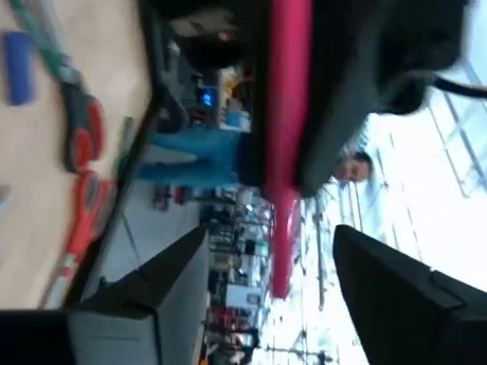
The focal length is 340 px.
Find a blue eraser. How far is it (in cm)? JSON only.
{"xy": [17, 47], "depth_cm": 23.0}
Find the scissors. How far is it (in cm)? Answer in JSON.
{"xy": [94, 189], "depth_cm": 37.3}
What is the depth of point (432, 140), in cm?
420.3
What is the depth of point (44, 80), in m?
0.275
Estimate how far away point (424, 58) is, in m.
0.109
